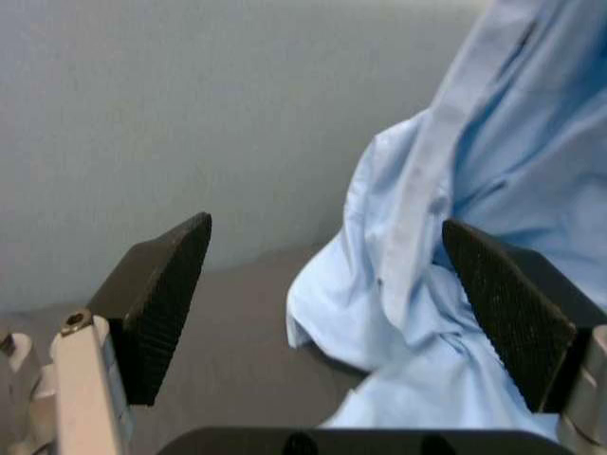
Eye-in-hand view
* **the pale blue-grey sofa backrest at pixel [189, 115] z distance from camera:** 45.5 cm
* **the dark grey seat at pixel [238, 378] z distance from camera:** 32.8 cm
* **point [283, 87] z distance from camera:** 49.7 cm
* **point [434, 63] z distance from camera:** 59.2 cm
* **point [190, 77] z distance from camera:** 44.2 cm
* **point [146, 144] z distance from camera:** 44.4 cm
* **distance from camera to point [340, 95]:** 53.8 cm
